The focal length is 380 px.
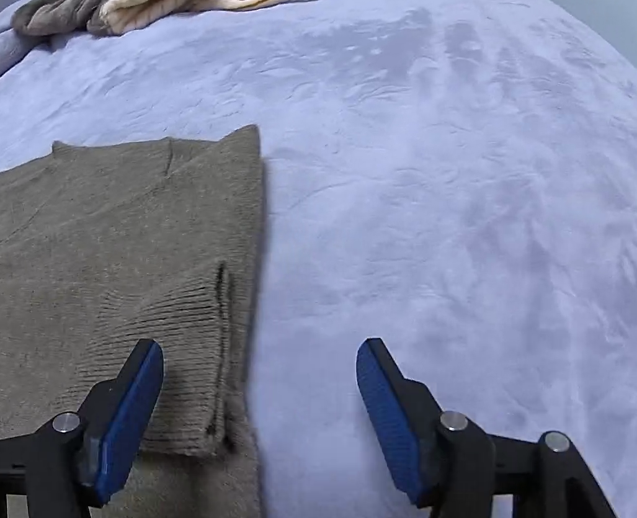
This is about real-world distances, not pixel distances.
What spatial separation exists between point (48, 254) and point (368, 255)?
18.5 centimetres

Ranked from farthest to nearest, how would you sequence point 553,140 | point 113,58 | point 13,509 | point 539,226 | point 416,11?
point 416,11, point 113,58, point 553,140, point 539,226, point 13,509

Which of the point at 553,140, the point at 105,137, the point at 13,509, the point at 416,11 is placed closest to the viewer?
the point at 13,509

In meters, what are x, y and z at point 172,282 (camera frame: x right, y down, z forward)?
(-0.064, 0.011, 0.158)

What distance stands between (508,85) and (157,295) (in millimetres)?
302

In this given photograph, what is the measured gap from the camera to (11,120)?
0.292 metres

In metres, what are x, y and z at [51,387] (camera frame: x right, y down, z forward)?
(-0.123, 0.062, 0.140)

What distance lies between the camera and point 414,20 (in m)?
0.343

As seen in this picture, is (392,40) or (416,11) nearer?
(392,40)

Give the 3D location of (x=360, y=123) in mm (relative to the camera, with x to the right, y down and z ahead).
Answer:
(31, -91, 247)

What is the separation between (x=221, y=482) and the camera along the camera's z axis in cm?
11.8

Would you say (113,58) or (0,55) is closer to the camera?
(113,58)

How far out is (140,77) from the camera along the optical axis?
28.8 cm

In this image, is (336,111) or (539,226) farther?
(336,111)

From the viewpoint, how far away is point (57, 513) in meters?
0.042

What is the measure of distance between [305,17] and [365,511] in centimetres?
41.1

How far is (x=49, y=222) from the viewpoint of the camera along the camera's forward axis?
0.206 metres

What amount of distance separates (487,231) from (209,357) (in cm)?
15.3

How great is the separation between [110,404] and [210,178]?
0.141 metres

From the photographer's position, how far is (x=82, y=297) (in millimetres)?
167

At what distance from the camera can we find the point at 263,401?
0.488 ft

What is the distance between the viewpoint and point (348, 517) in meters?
0.118

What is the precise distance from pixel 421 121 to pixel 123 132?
22.2 centimetres
